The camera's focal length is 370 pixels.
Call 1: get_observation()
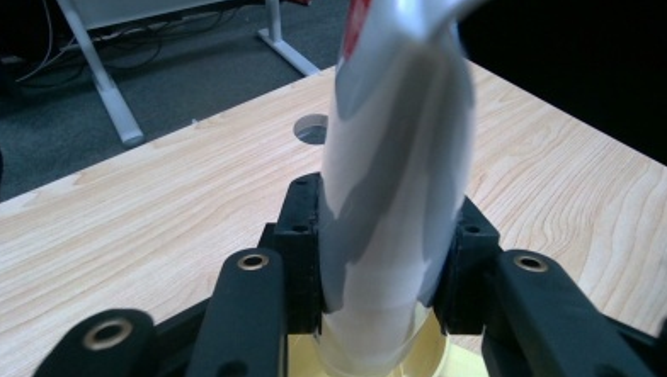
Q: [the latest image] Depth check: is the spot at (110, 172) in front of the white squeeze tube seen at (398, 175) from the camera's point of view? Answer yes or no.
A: no
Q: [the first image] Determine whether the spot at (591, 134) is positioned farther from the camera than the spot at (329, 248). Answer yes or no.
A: yes
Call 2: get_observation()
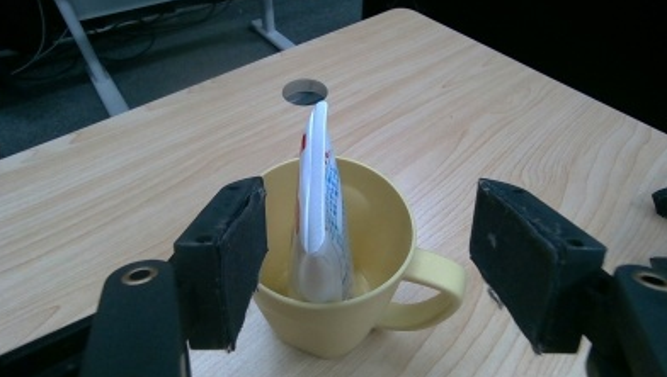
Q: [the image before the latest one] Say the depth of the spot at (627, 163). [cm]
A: around 37.5 cm
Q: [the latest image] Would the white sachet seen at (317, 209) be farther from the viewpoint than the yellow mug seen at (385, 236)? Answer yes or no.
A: no
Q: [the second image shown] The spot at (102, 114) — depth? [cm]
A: around 135.3 cm
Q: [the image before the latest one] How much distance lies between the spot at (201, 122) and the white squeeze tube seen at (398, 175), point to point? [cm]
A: around 37.0 cm
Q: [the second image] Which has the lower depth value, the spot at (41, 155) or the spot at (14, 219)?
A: the spot at (14, 219)
